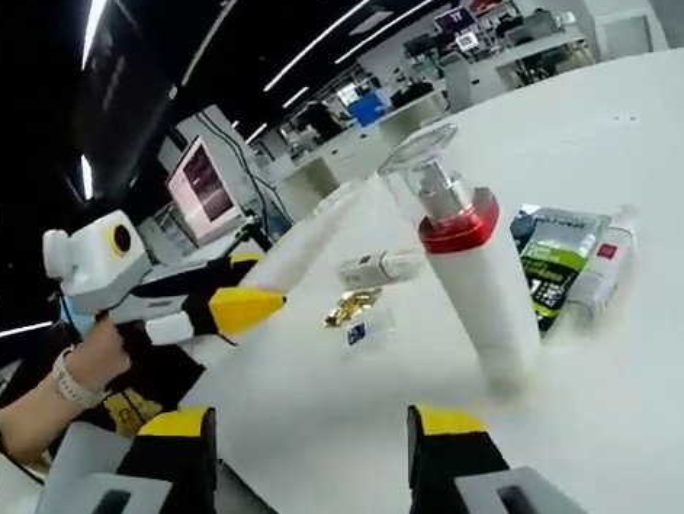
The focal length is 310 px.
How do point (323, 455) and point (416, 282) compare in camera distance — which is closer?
point (323, 455)

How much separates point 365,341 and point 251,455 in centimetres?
17.1

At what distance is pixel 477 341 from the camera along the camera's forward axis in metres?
0.167

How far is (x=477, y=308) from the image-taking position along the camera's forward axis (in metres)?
0.147

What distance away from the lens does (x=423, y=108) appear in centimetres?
257.9

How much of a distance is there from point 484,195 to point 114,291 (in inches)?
9.66

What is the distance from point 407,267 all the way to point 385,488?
0.814ft

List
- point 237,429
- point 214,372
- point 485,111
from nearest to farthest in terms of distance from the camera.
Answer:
1. point 237,429
2. point 214,372
3. point 485,111

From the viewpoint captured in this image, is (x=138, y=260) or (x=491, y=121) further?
(x=491, y=121)

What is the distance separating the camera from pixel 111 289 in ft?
0.578

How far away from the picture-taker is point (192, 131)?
13.103 ft

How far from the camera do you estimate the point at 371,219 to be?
0.601 m

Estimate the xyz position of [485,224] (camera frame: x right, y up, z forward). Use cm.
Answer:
(6.4, 1.5, 12.5)

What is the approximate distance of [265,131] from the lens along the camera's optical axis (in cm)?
504.2

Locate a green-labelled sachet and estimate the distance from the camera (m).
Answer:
(554,262), 0.227 m

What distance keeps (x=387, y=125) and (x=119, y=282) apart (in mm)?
2725

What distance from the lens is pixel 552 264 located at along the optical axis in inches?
8.89

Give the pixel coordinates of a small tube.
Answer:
[604, 270]

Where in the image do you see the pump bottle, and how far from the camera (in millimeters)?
[474, 280], 137 millimeters

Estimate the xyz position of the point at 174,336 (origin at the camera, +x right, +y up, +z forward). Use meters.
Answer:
(-0.113, -0.053, 0.182)
